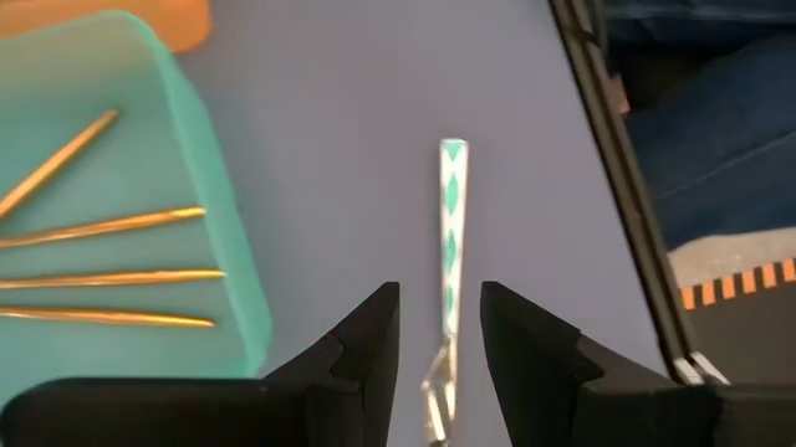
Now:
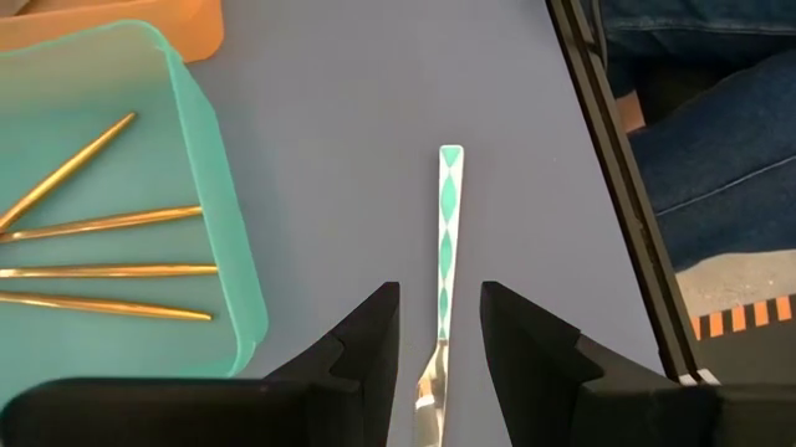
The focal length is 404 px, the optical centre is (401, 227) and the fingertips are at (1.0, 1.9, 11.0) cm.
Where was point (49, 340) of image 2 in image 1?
[45, 353]
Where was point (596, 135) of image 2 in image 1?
[595, 128]
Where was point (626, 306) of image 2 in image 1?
[623, 300]
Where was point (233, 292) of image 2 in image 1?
[237, 297]
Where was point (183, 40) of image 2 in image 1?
[169, 30]
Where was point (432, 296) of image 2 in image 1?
[436, 294]
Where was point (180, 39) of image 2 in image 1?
[166, 28]
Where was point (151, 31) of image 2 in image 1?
[138, 24]
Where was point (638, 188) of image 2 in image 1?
[636, 178]
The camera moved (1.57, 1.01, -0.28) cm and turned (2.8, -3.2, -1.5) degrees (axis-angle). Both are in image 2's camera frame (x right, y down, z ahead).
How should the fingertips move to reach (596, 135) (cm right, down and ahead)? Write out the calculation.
Same point in image 1: (595, 128)
Lens distortion: small
Corrected for the turn = (595, 128) rotated by (-2.8, 3.2, 1.5) degrees = (624, 152)
Shift in x = 624 - 596 = 28 px
Pixels from centre = 624 - 401 = 223 px
Depth = (focal length · move right - pixels from centre · move ahead) / shift = (404 · 1.57 - 223 · (-0.28)) / 28 = (634.28 - (-62.44)) / 28 = 696.72 / 28 = 24.9 cm
Right of the camera = (x - centre x) · depth / focal length = (596 - 401) · 24.9 / 404 = 12.0 cm
Down from the camera = (y - centre y) · depth / focal length = (135 - 227) · 24.9 / 404 = -5.7 cm
From the fingertips = (right, down, depth) - fingertips = (12.0, -5.7, 24.9) - (1.0, 1.9, 11.0) = (11.0, -7.6, 13.9) cm
Between the fingers? no
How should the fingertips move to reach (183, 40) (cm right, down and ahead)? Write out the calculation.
Same point in image 1: (169, 30)
Lens distortion: small
Corrected for the turn = (169, 30) rotated by (-2.8, 3.2, 1.5) degrees = (207, 54)
Shift in x = 207 - 183 = 24 px
Pixels from centre = 207 - 401 = -194 px
Depth = (focal length · move right - pixels from centre · move ahead) / shift = (404 · 1.57 - (-194) · (-0.28)) / 24 = (634.28 - 54.32) / 24 = 579.96 / 24 = 24.2 cm
Right of the camera ≈ -13.2 cm
Down from the camera ≈ -11.4 cm
From the fingertips = (right, down, depth) - fingertips = (-13.2, -11.4, 24.2) - (1.0, 1.9, 11.0) = (-14.2, -13.3, 13.2) cm
Between the fingers? no
